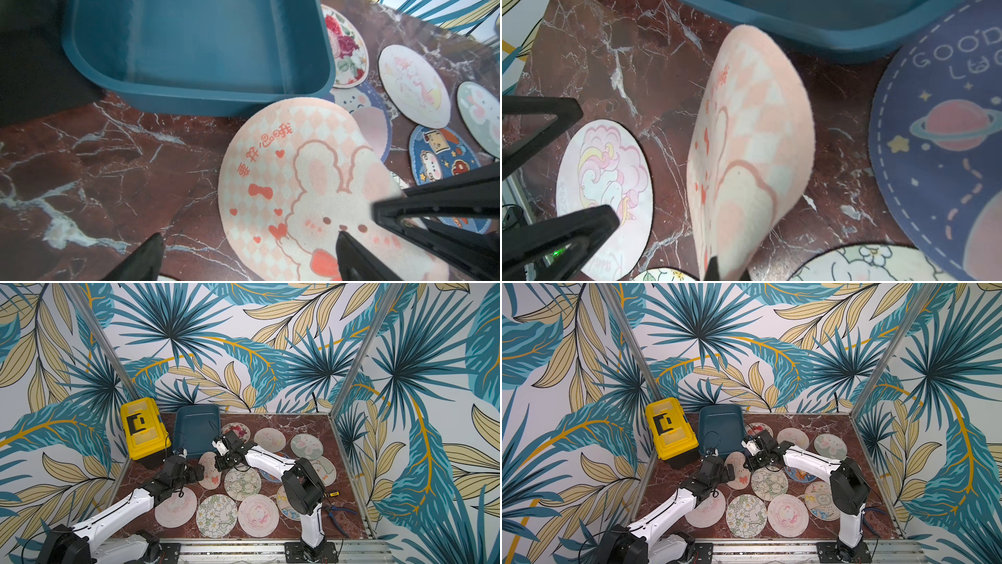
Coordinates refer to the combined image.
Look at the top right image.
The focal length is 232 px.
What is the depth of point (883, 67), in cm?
15.6
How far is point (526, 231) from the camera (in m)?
0.081
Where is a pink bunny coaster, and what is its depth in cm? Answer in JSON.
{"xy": [753, 147], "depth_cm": 8.4}
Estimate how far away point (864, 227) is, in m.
0.156
